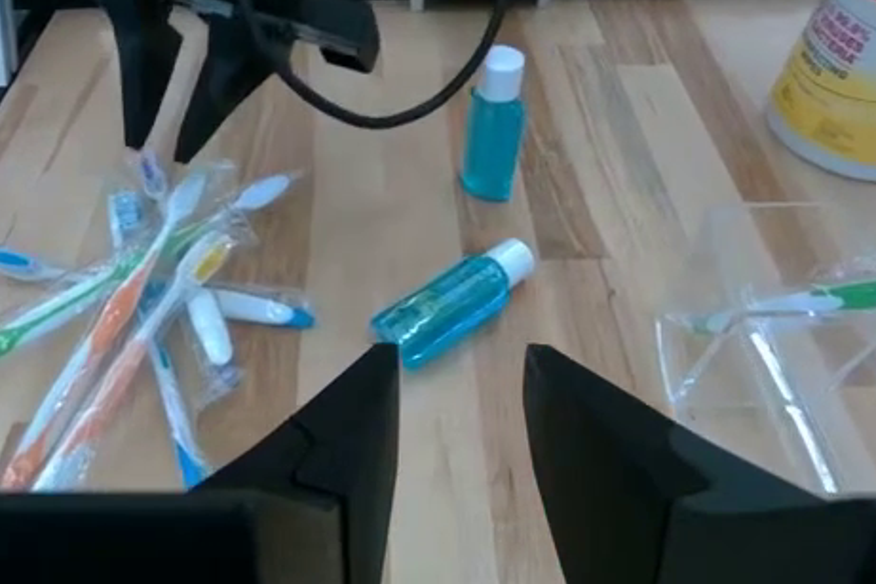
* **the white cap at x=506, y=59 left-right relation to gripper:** right
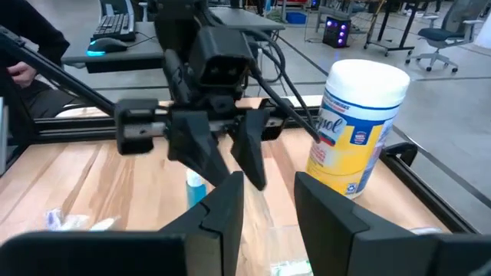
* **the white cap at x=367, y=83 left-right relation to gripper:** right
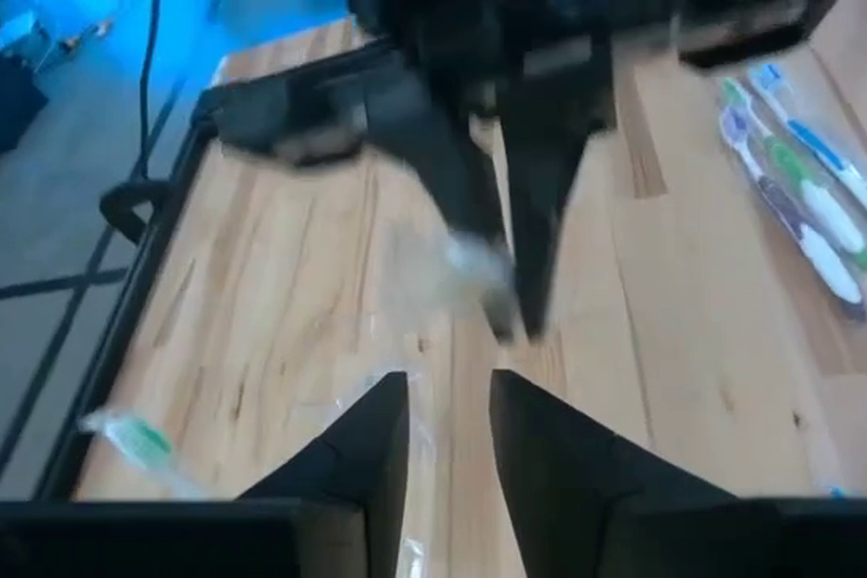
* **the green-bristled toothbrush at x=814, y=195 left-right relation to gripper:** right
